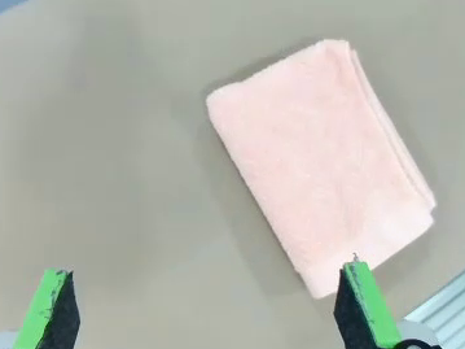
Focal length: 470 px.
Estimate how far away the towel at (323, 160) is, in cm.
53.9
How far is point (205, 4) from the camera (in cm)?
61.1
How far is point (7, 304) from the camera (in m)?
0.509
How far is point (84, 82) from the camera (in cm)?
57.3
